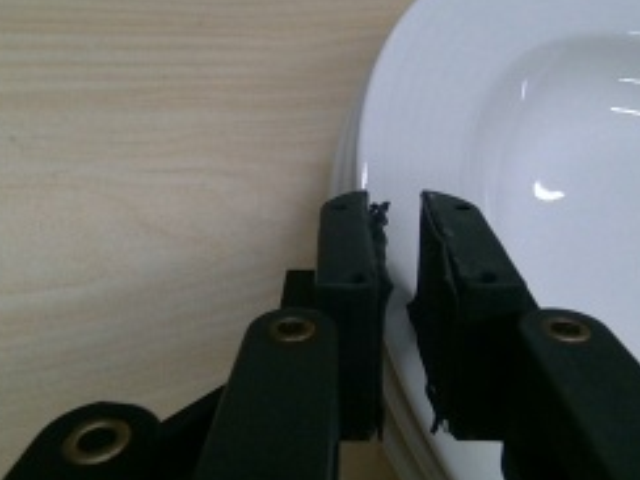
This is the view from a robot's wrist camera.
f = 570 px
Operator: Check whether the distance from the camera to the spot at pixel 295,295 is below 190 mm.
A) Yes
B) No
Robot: A) Yes
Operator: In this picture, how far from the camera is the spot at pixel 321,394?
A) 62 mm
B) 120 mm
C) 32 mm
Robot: A) 62 mm
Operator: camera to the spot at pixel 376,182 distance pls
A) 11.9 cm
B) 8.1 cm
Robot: A) 11.9 cm
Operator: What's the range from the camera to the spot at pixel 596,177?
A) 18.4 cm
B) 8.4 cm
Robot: A) 18.4 cm
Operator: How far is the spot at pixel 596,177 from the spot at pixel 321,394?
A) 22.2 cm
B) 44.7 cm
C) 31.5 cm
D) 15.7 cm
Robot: D) 15.7 cm
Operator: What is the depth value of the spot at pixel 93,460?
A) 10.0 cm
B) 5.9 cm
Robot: B) 5.9 cm
